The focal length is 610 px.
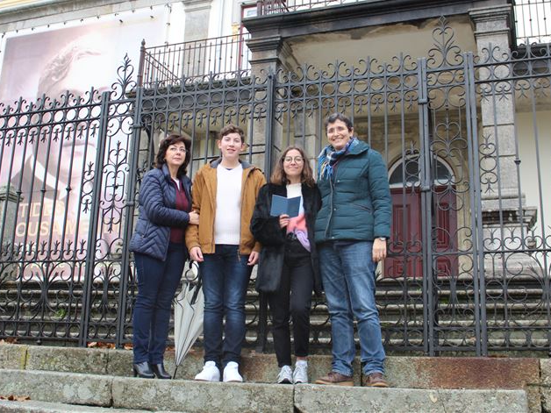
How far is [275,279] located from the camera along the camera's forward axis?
4.31 m

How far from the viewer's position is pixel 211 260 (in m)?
4.55

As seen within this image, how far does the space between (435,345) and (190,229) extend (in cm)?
214

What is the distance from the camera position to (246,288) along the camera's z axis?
15.1 feet

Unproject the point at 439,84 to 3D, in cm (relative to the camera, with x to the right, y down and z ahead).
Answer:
(145, -108, 542)

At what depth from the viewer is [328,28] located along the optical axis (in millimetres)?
10395

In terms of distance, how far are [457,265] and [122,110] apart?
3715mm

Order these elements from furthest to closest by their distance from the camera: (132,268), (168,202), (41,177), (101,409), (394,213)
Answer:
(41,177)
(394,213)
(132,268)
(168,202)
(101,409)

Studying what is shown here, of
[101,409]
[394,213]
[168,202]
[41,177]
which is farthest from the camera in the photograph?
[41,177]

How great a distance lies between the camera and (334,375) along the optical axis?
4.21 metres

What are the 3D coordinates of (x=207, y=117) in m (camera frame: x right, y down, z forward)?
(-0.65, -0.85, 5.85)

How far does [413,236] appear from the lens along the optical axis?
517 centimetres

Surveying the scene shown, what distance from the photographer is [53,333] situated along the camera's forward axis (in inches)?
227

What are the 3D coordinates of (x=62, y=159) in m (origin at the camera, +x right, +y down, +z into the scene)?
(-5.02, -1.12, 14.36)

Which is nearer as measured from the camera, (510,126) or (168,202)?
(168,202)

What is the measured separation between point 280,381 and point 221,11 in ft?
39.7

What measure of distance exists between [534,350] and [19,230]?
38.4 ft

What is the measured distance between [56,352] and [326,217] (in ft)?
8.53

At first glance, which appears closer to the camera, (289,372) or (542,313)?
(289,372)

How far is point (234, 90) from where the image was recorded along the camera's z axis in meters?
5.71

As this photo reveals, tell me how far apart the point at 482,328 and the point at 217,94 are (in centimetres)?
350

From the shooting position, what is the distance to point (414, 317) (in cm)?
491

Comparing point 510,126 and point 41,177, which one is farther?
point 41,177
